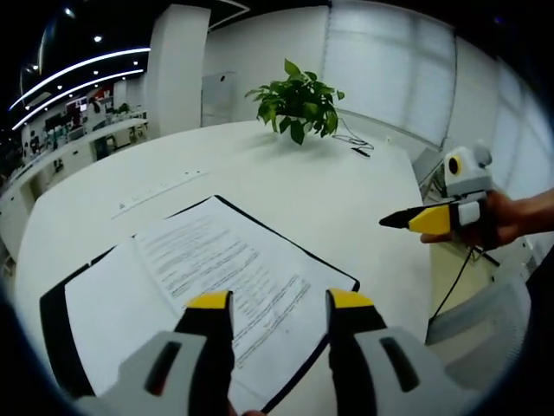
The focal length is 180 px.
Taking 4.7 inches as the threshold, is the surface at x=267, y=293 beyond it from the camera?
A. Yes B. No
A. Yes
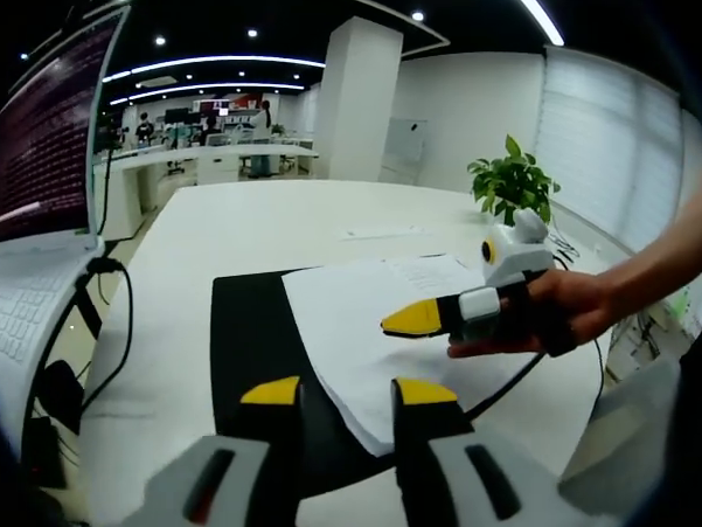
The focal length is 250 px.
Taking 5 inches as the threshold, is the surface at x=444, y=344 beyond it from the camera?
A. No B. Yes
B. Yes
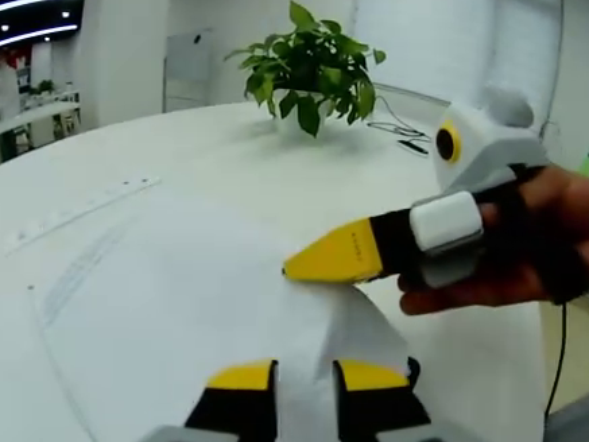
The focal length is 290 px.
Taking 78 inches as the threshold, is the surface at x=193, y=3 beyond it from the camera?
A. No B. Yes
B. Yes
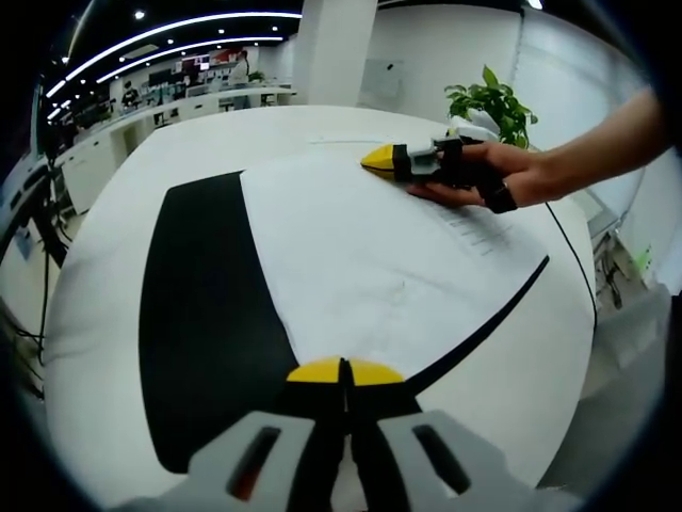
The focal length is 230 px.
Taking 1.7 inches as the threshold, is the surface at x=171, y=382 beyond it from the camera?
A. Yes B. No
A. Yes
